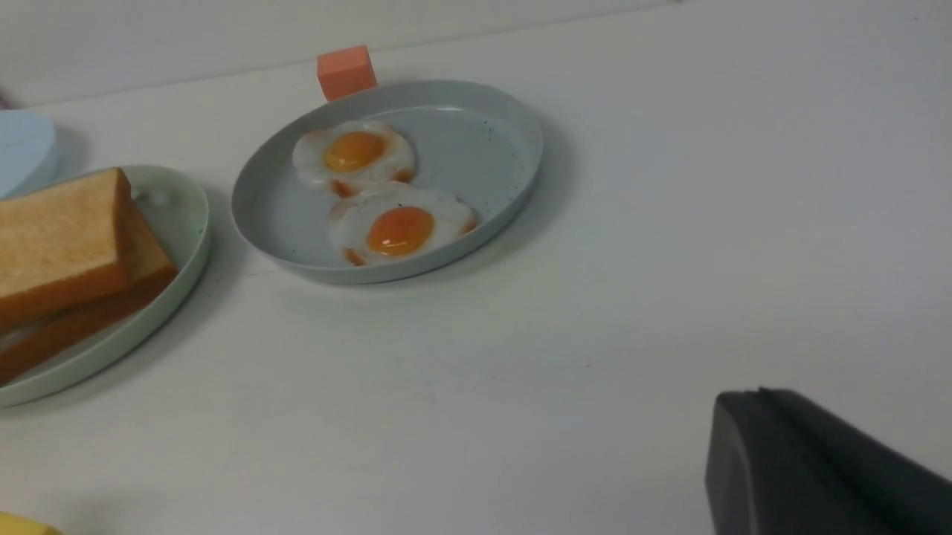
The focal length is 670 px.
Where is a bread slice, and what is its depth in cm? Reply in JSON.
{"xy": [64, 240], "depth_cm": 34.7}
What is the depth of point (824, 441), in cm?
9.3
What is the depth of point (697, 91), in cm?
43.0
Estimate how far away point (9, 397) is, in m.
0.319
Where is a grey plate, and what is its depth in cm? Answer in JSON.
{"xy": [471, 128], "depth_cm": 43.6}
